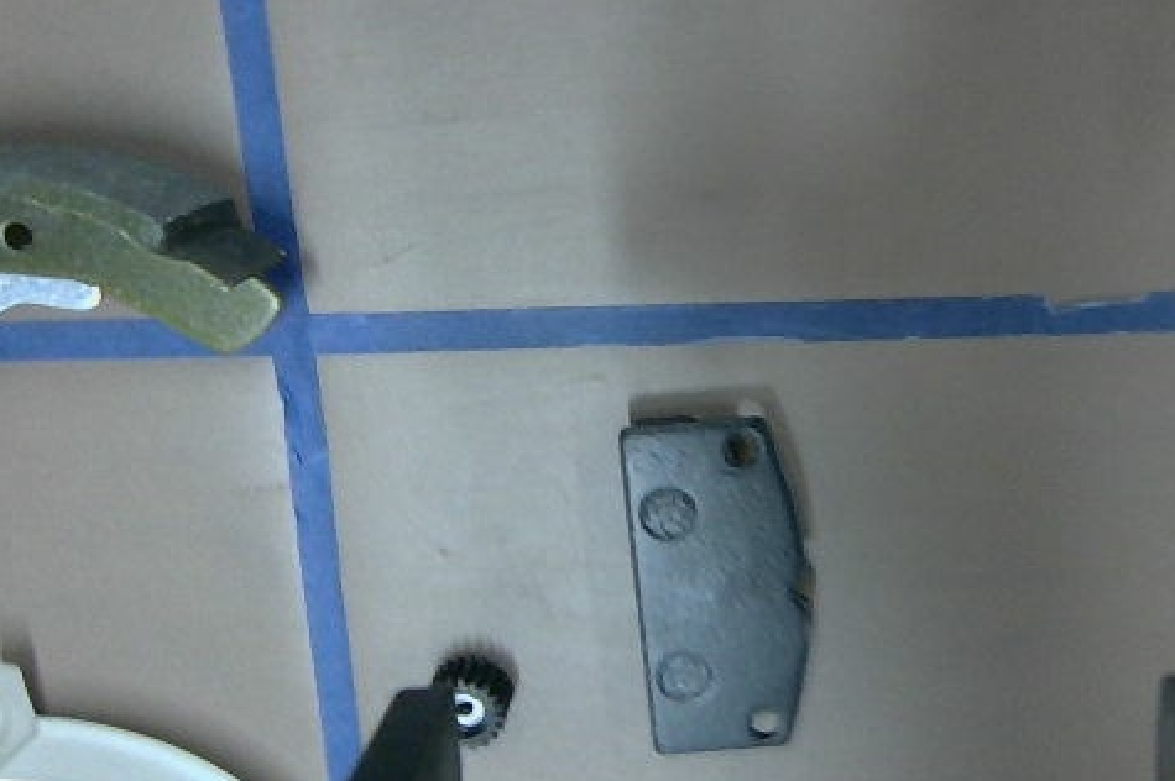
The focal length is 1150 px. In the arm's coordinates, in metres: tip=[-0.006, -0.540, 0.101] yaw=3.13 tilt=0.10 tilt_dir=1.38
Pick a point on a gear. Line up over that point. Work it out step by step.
Gear: pixel (483, 688)
Spot straight below the gripper: (776, 444)
Offset right in the picture ≈ -0.074 m
Offset up in the picture ≈ -0.065 m
Picture right, in the arm's axes = (cos(yaw), sin(yaw)) = (cos(3.13), sin(3.13)) = (-1.000, 0.012)
Picture up, in the arm's axes = (-sin(yaw), cos(yaw)) = (-0.012, -1.000)
Move = offset right * picture right + offset up * picture up = -0.074 * (-1.000, 0.012) + (-0.065) * (-0.012, -1.000) = (0.075, 0.064) m
New position = tip + move = (-0.006, -0.540) + (0.075, 0.064) = (0.069, -0.476) m
Distance to move = sqrt(0.075^2 + 0.064^2) = 0.099 m
Lined up already (within 0.02 m)? 0.099 >= 0.02, so no
